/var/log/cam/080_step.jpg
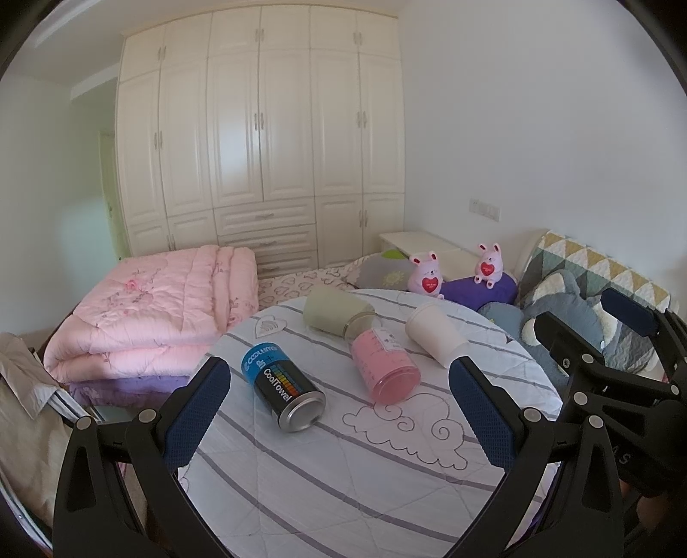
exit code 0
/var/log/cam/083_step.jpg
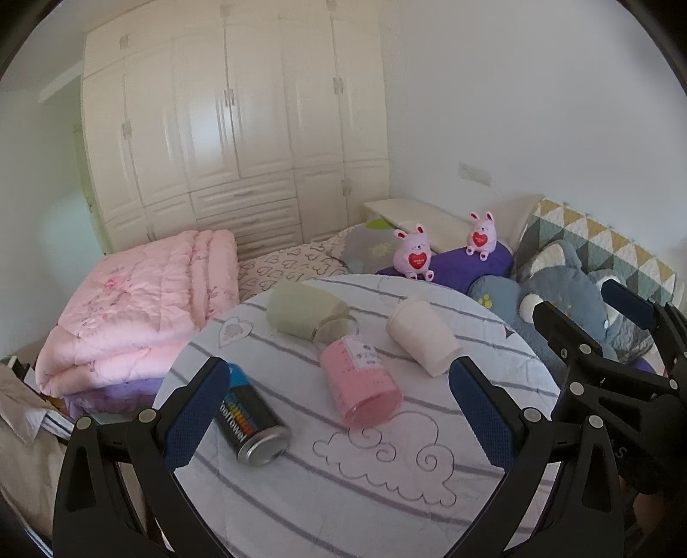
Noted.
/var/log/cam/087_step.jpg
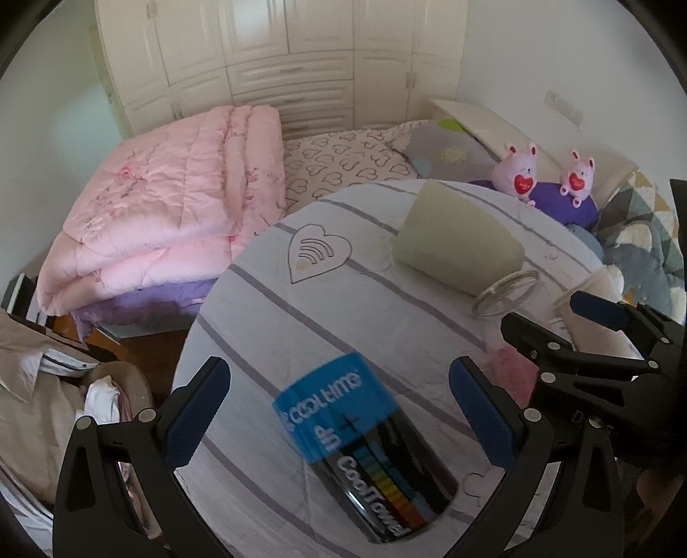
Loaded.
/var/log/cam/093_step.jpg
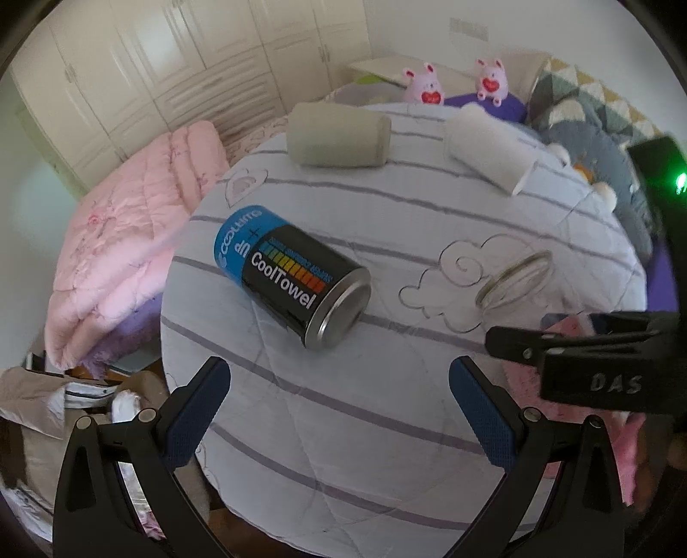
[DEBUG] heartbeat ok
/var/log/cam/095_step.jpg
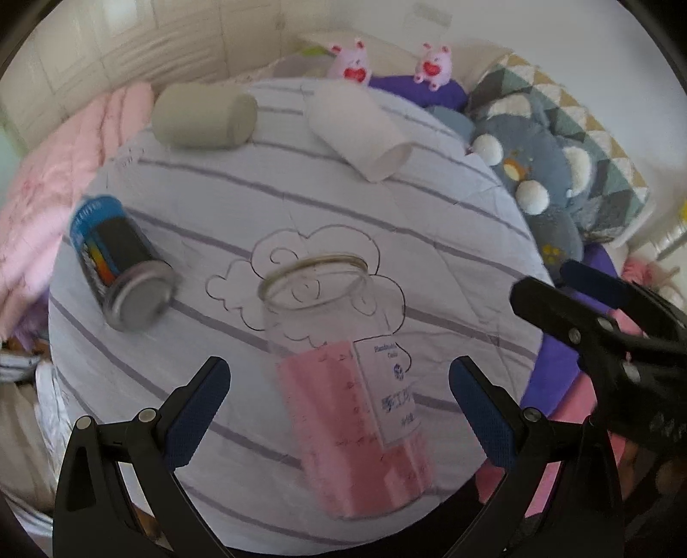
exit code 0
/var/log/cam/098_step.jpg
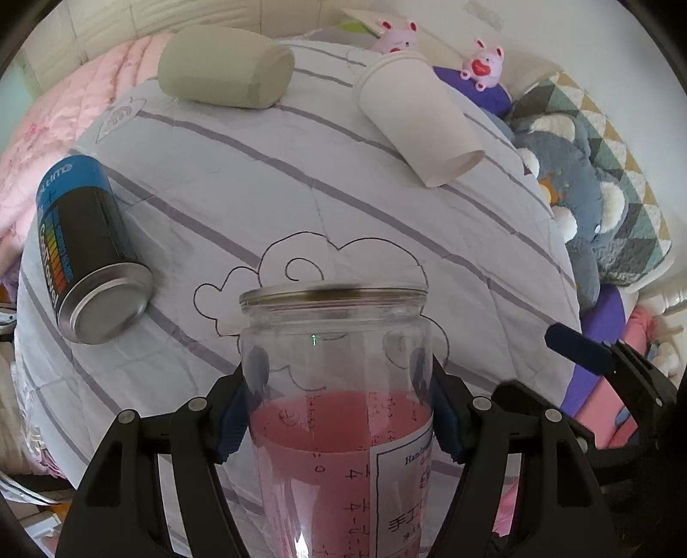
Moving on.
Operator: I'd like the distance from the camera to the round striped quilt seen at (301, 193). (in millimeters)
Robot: 159
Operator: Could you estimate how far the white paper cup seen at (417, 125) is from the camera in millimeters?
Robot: 141
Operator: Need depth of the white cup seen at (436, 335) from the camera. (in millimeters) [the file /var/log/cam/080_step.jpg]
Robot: 355
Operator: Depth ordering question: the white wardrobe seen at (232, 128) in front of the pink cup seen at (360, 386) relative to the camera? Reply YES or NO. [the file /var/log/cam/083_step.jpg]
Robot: NO.
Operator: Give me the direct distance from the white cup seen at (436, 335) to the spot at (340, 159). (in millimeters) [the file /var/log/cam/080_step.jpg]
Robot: 1834
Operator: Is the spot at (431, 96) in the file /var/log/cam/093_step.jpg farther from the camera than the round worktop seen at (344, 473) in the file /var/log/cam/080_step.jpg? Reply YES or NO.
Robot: YES.
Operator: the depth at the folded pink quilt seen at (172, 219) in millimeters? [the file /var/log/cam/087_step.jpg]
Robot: 545
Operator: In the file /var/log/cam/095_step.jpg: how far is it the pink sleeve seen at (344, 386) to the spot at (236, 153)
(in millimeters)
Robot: 246
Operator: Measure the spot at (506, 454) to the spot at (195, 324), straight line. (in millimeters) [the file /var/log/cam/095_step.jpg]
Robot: 192
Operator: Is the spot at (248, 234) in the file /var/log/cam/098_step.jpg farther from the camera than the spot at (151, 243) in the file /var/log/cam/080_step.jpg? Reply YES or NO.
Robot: NO.
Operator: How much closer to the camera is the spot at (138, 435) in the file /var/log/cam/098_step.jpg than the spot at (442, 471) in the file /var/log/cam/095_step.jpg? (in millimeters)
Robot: 87
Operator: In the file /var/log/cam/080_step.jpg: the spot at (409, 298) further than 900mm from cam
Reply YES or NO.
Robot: NO.
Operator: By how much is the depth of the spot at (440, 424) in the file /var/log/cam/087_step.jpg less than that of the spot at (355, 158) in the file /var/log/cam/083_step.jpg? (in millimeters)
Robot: 1721
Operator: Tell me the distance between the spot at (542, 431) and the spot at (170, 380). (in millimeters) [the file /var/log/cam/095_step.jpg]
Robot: 206
